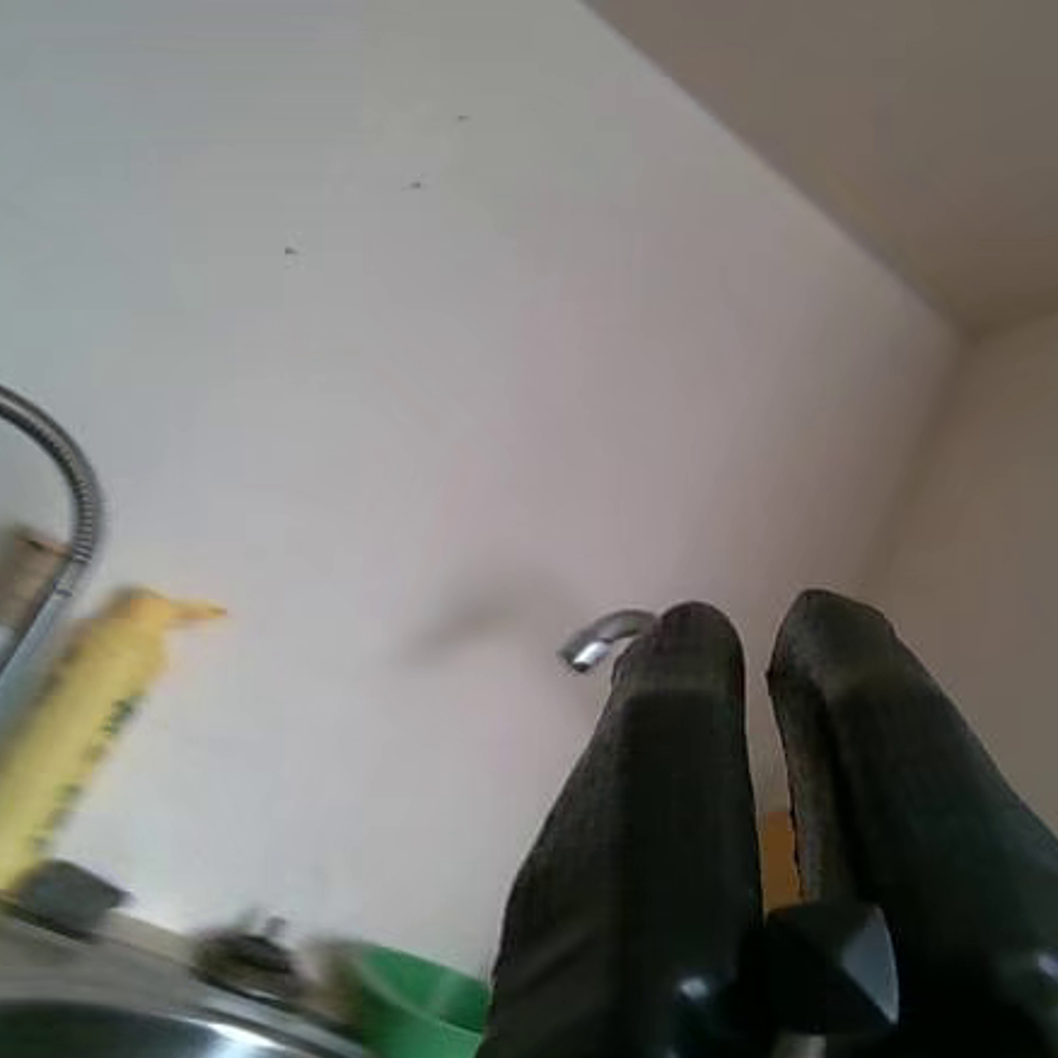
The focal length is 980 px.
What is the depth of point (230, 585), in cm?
64.2
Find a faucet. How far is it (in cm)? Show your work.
Location: (593, 634)
Edges: (566, 662), (640, 612)
Size in the image = √((640 − 566)² + (662 − 612)²) = 89 px
Real size ≈ 5.8 cm
Distance from the camera = focal length × real size ÷ size in the image = 980 × 5.8 ÷ 89 = 63.9 cm
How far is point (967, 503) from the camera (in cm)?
83.7
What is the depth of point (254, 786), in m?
0.649
